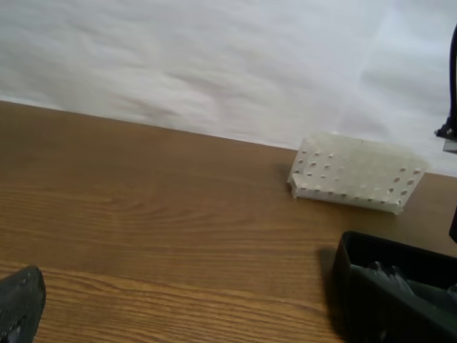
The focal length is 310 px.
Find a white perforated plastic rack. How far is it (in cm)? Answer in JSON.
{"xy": [354, 171], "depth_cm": 46.2}
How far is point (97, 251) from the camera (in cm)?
32.7
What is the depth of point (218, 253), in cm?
35.3
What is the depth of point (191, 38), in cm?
55.5
